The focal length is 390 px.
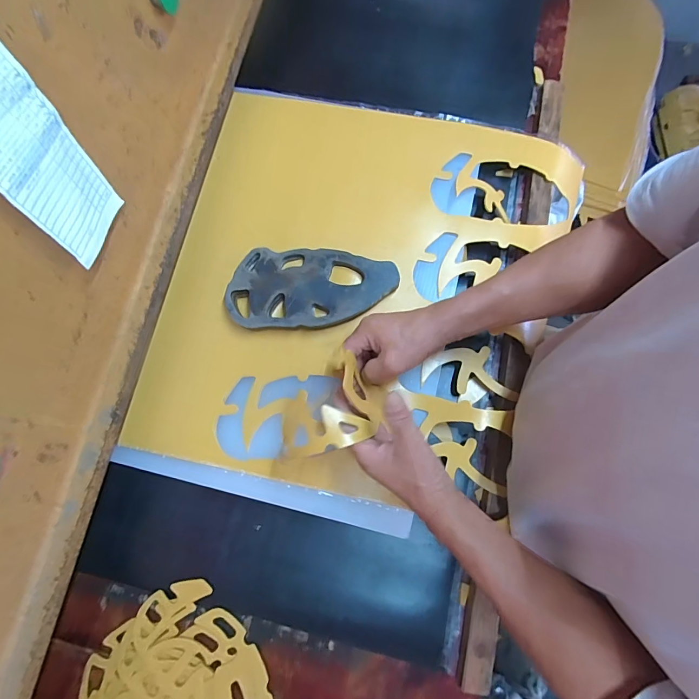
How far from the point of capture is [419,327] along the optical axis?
1.386 feet

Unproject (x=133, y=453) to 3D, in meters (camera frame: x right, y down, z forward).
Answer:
(-0.283, 0.136, 0.505)

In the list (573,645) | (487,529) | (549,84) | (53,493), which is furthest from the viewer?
(549,84)

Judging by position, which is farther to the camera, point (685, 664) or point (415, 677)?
point (415, 677)

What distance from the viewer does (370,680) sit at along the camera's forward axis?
0.470 meters

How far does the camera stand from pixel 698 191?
289mm

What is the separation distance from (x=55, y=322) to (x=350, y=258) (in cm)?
34.1

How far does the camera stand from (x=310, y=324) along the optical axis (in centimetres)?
50.7

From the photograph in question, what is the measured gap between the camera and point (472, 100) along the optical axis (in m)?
0.664

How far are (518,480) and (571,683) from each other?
6.52 inches

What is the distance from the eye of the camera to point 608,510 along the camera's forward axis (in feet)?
0.922

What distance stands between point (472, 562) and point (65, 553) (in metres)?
0.434

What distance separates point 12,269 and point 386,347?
13.95 inches

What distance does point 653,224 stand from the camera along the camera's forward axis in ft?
1.066

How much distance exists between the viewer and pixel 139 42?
42.5 centimetres

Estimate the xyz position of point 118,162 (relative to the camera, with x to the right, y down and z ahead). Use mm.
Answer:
(-255, -206, 425)

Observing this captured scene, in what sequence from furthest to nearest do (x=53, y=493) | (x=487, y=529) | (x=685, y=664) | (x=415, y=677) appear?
(x=415, y=677)
(x=53, y=493)
(x=487, y=529)
(x=685, y=664)

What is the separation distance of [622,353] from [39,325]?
514 millimetres

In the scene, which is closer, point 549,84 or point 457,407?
point 457,407

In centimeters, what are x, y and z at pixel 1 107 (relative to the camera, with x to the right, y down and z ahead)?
(-26.4, -18.4, 29.2)

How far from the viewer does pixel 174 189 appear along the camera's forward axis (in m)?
0.513

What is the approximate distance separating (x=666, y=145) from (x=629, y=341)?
1702 mm

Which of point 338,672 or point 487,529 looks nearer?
point 487,529
